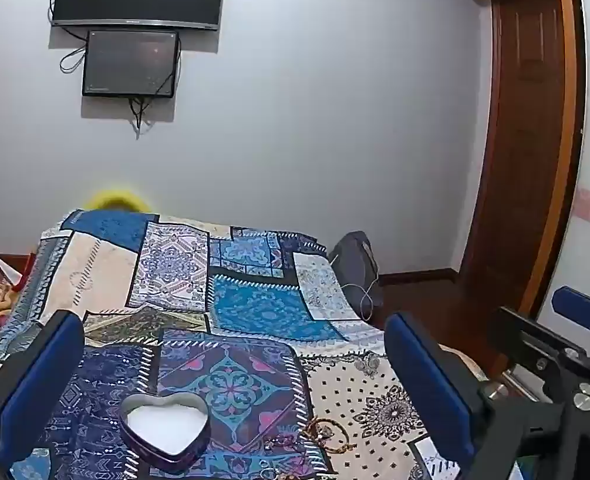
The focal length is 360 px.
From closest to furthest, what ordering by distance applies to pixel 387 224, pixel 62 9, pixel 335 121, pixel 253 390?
pixel 253 390
pixel 62 9
pixel 335 121
pixel 387 224

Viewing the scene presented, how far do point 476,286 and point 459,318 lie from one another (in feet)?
1.010

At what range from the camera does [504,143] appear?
1.884 m

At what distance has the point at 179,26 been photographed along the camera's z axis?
4.092ft

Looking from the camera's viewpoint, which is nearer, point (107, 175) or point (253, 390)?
point (253, 390)

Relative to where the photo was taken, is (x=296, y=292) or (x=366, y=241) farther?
(x=366, y=241)

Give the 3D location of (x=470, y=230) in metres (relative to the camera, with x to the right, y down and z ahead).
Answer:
(1.179, -0.045, 2.209)

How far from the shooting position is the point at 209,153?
155.6 cm

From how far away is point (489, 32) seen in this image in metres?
1.840

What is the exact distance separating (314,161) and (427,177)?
767mm

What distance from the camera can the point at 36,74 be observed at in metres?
1.135

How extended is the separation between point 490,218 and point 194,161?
5.810 ft

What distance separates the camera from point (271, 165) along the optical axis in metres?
1.683

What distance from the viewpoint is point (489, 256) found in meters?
2.033

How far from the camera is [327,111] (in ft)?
5.538

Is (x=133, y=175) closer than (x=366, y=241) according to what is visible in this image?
Yes

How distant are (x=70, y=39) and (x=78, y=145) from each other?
1.591 feet

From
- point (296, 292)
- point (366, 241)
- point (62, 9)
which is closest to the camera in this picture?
point (296, 292)

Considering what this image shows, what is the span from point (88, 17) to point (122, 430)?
4.917 ft

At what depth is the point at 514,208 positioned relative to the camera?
6.043 feet

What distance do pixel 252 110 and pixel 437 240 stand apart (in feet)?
4.814

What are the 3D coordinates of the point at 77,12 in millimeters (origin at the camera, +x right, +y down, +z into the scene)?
(-858, -930, 1056)

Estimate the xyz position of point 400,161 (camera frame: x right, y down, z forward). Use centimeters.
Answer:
(60.1, -42.5, 194.3)
